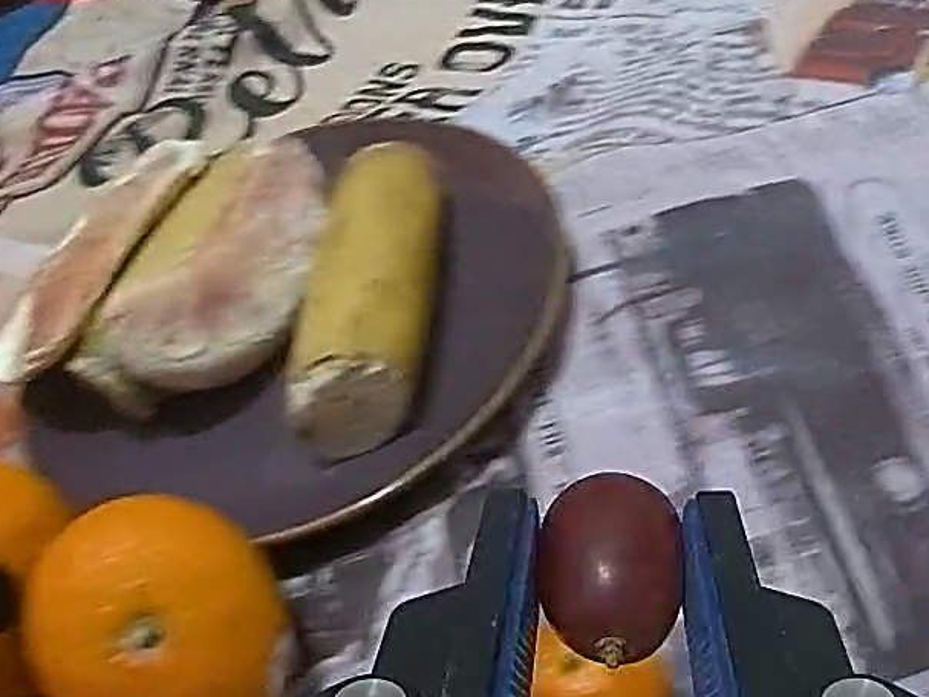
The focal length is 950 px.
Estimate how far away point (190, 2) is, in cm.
99.8
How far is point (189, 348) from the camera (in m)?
0.27
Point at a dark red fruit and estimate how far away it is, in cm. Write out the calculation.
Pixel: (605, 575)
Edges: (609, 474), (609, 664)
Size in pixels = 664 - 474 = 190 px
Actual size: about 2.4 cm
Distance = focal length * actual size / size in pixels = 950 * 2.4 / 190 = 12.0 cm
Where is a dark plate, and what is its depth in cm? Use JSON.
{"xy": [222, 451], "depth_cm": 26.6}
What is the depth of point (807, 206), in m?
0.31
